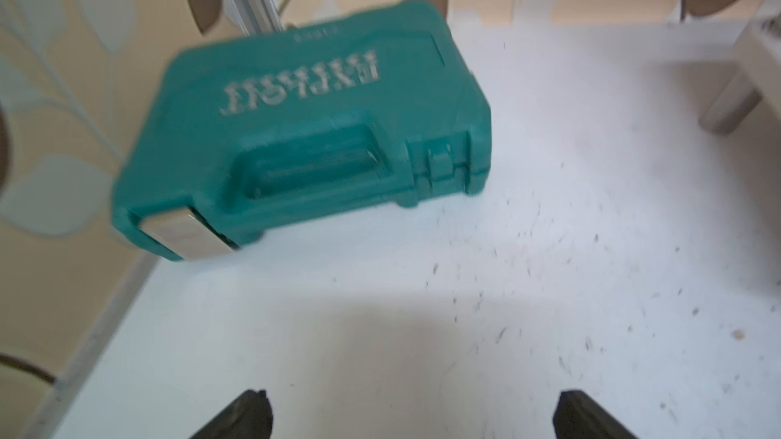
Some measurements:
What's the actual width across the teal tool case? Somewhere near 23.2 cm.
